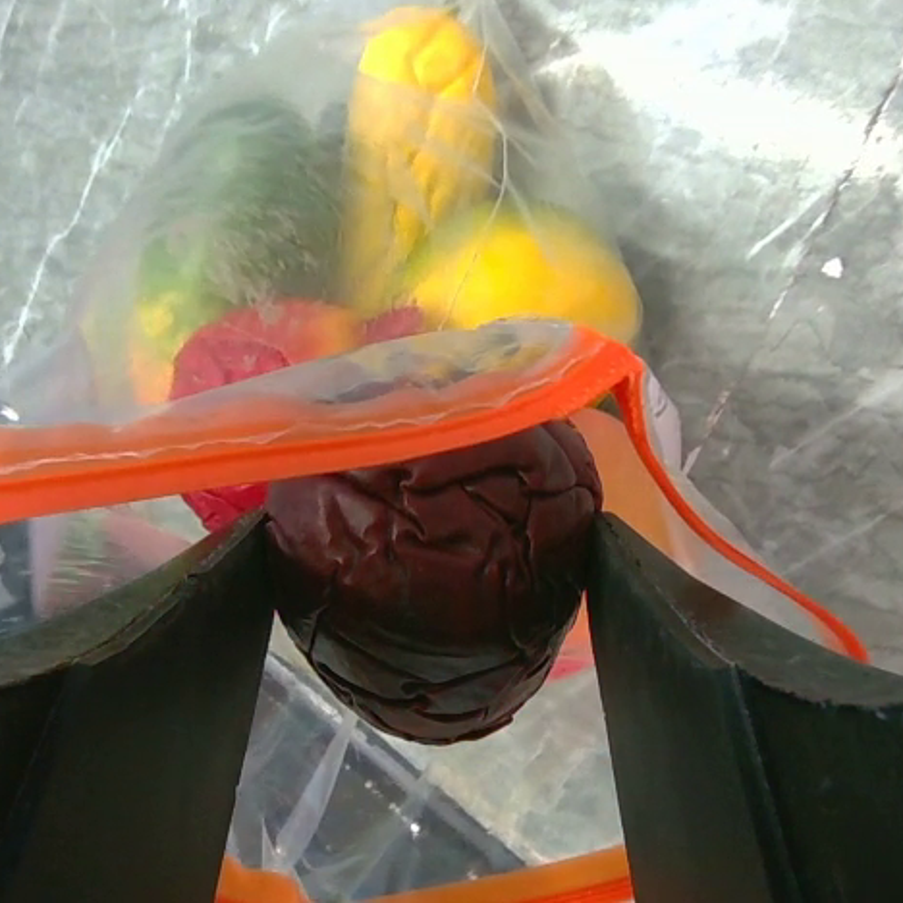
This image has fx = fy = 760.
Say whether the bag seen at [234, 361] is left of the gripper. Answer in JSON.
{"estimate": true}
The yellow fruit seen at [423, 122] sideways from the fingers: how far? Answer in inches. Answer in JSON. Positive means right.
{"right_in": -0.2}
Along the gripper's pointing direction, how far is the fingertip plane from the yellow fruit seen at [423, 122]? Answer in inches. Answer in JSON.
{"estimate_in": 5.3}
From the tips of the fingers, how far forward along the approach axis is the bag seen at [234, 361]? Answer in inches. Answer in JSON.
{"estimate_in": 1.9}
